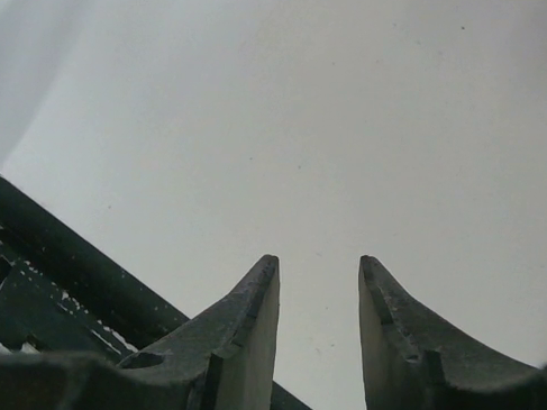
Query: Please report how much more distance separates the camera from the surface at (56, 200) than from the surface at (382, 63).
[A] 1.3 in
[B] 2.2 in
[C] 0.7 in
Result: B
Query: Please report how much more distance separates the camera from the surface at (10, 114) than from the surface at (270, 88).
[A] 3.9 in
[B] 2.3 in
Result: B
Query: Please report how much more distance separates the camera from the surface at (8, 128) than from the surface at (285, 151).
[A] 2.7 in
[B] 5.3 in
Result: A
